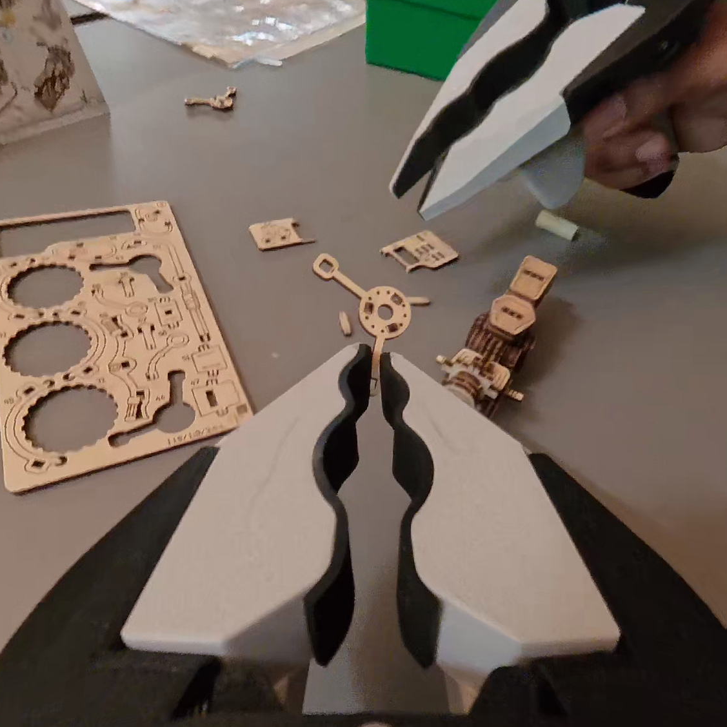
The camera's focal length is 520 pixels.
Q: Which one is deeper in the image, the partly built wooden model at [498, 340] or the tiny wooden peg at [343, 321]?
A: tiny wooden peg
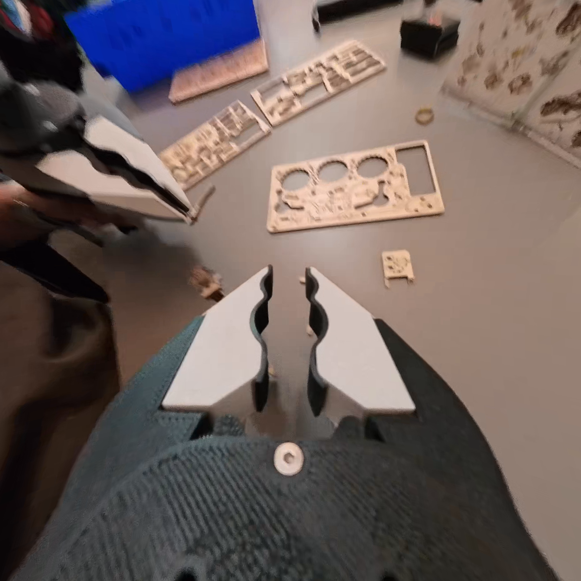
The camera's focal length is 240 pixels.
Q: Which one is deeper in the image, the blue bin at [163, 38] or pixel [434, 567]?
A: blue bin at [163, 38]
